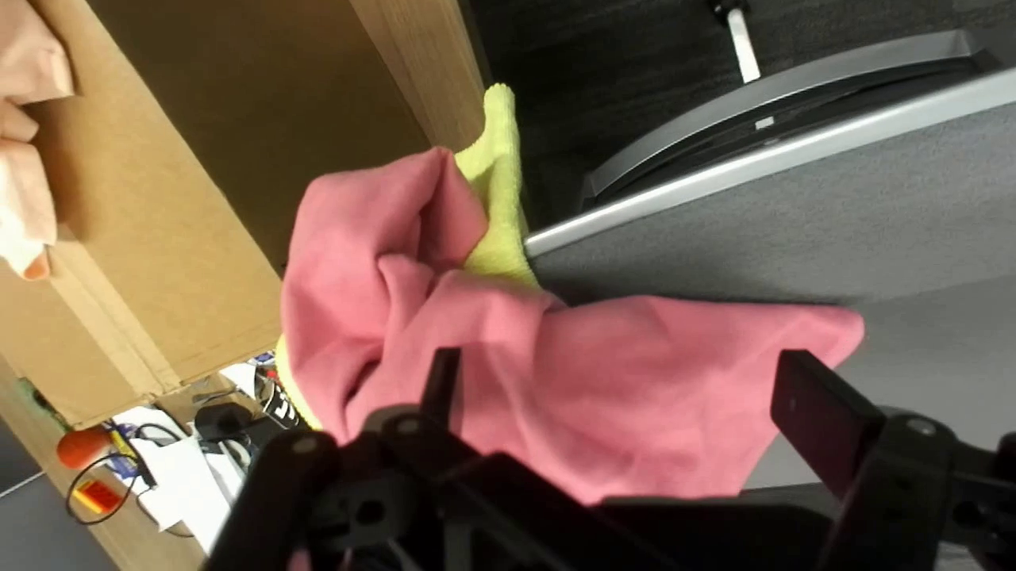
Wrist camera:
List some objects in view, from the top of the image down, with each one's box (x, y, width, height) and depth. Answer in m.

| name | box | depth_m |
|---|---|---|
| peach cloth | [0, 0, 73, 279] | 0.339 |
| cardboard box | [0, 0, 429, 427] | 0.354 |
| yellow cloth | [275, 84, 263, 344] | 0.251 |
| pink cloth | [282, 149, 581, 353] | 0.177 |
| white paper | [220, 363, 37, 37] | 0.843 |
| white paper | [113, 406, 74, 36] | 1.002 |
| orange round object | [56, 427, 56, 43] | 1.022 |
| white paper | [133, 438, 97, 116] | 0.998 |
| red and yellow object | [72, 479, 51, 36] | 1.163 |

